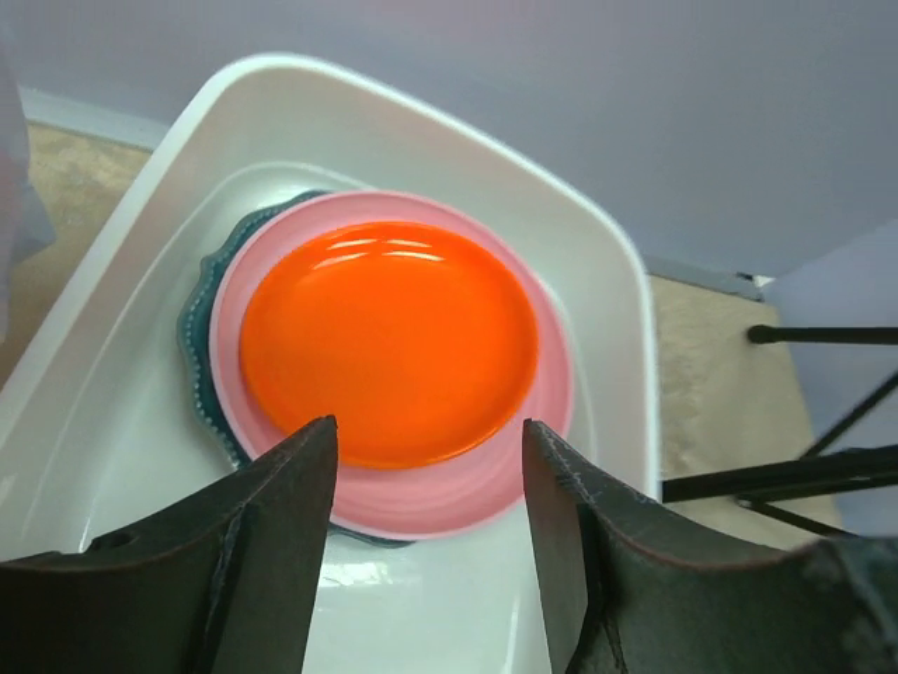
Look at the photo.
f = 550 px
- Does the white tub at pixel 104,445 sit right of your fingertips? Reply YES or NO.
= NO
- Horizontally, relative to the white tub at pixel 104,445, is the pink plate at pixel 441,499 left or right in the picture?
= right
